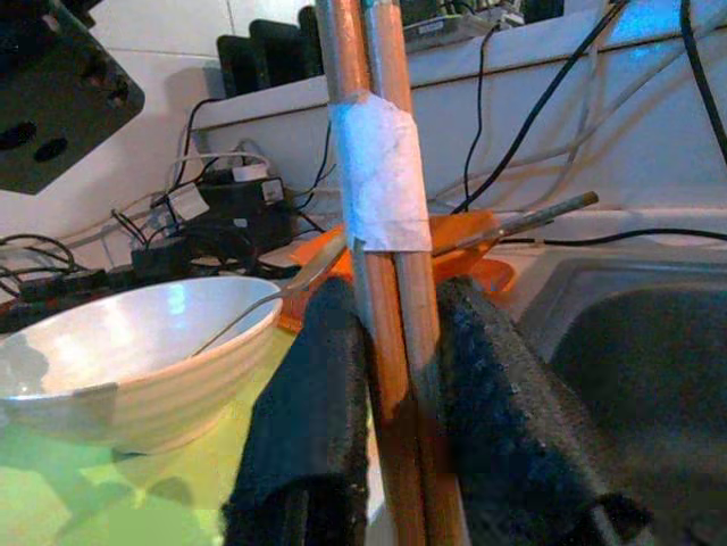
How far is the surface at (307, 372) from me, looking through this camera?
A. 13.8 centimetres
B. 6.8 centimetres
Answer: B
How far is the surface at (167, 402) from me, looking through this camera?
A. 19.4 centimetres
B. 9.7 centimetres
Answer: A
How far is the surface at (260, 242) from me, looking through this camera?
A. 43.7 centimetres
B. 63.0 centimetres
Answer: B
